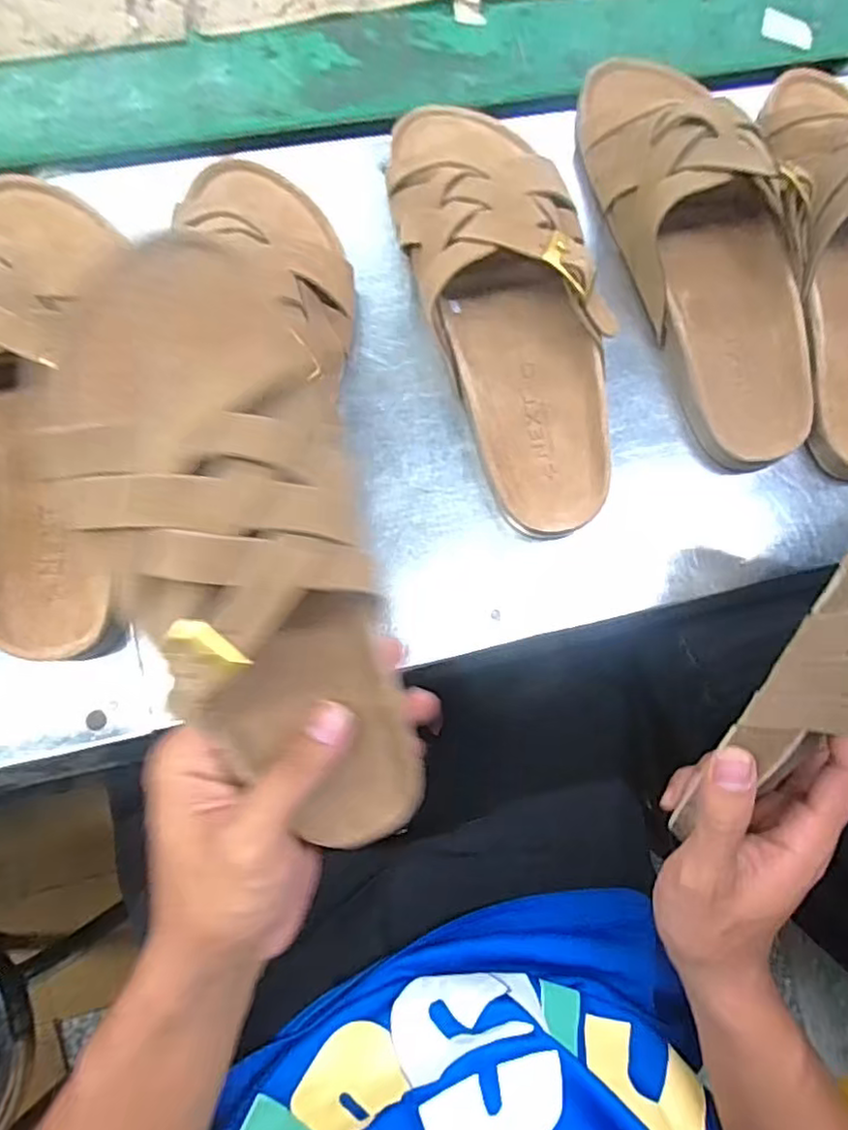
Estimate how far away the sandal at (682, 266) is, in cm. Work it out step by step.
Edges: (630, 60), (794, 453)
Physical span ≈ 23.5 cm
Span in pixels = √((794 - 630)² + (453 - 60)²) = 426 px
Focal length ≈ 650 px
Depth = focal length × physical span / span in pixels = 650 × 23.5 / 426 = 35.9 cm
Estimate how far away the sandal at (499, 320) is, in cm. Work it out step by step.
Edges: (447, 107), (587, 526)
Physical span ≈ 23.4 cm
Span in pixels = √((587 - 447)² + (526 - 107)²) = 442 px
Depth = focal length × physical span / span in pixels = 650 × 23.4 / 442 = 34.4 cm
